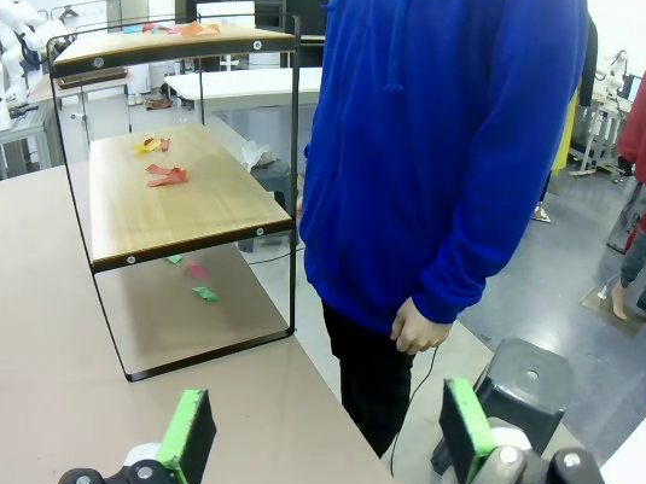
In this photo, of the blue hoodie at (441,150) and the spot at (274,149), the more distant one is the spot at (274,149).
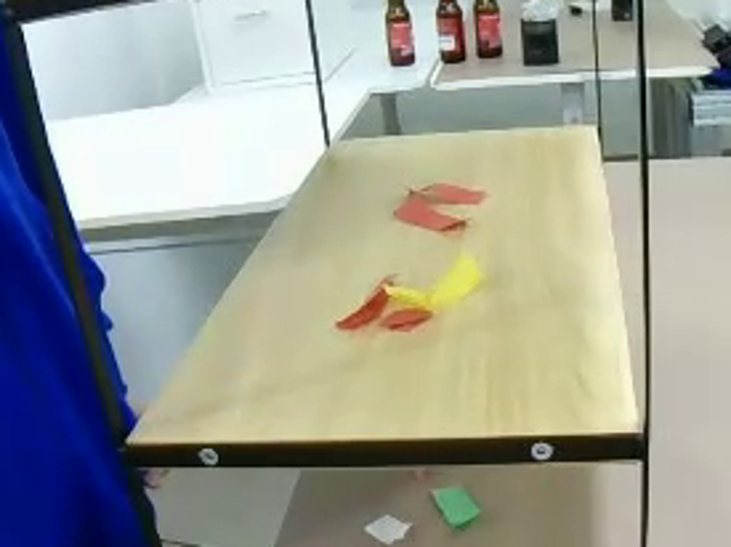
In this photo, of the spot at (567,142) and the shelf at (421,325), the more distant one is the spot at (567,142).
